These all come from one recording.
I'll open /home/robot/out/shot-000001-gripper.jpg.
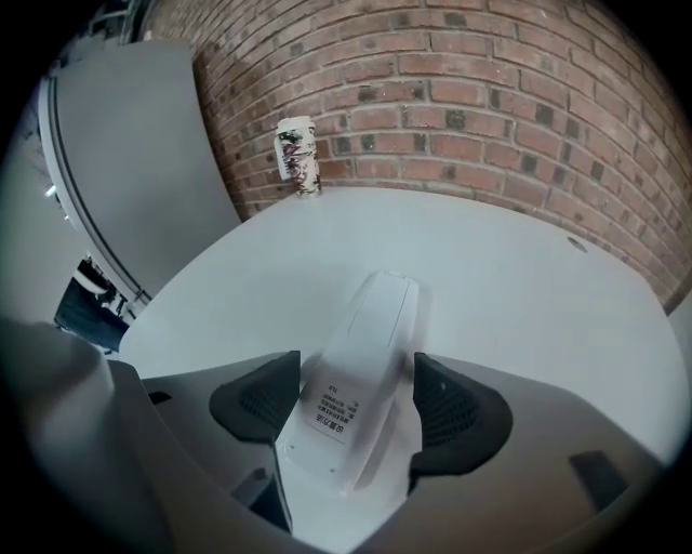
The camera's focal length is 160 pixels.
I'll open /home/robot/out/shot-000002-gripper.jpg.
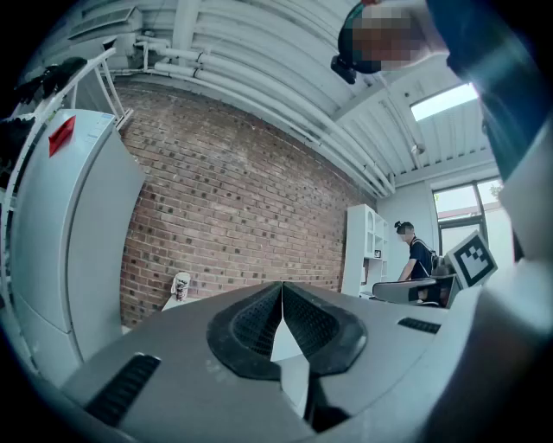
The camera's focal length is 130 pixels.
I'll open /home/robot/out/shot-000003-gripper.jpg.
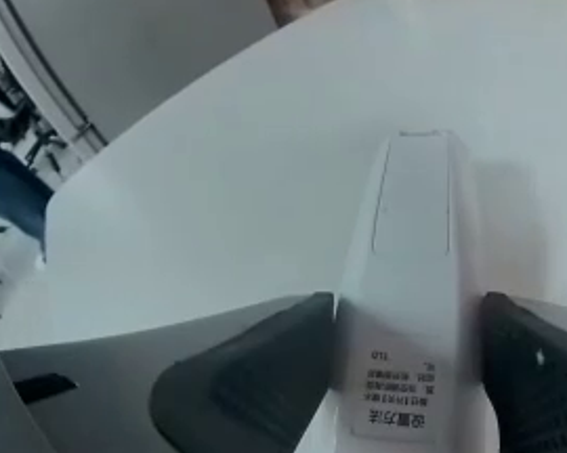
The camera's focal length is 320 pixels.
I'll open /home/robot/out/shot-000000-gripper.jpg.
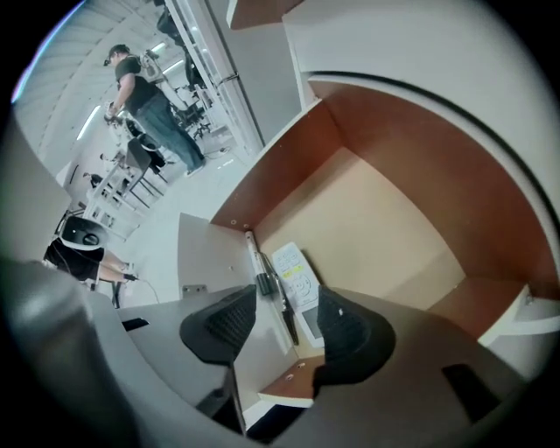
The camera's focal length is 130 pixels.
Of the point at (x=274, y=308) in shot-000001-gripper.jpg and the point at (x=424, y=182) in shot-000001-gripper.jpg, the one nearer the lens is the point at (x=274, y=308) in shot-000001-gripper.jpg.
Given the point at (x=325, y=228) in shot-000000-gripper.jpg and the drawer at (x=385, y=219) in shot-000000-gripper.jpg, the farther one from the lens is the point at (x=325, y=228) in shot-000000-gripper.jpg.
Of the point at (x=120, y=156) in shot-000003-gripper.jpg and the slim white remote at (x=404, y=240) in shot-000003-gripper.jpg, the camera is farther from the point at (x=120, y=156) in shot-000003-gripper.jpg.
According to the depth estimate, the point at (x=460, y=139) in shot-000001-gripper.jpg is 9.4 inches from the camera.
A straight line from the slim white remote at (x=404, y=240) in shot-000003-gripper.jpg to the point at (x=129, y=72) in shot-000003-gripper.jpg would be 27.5 inches long.
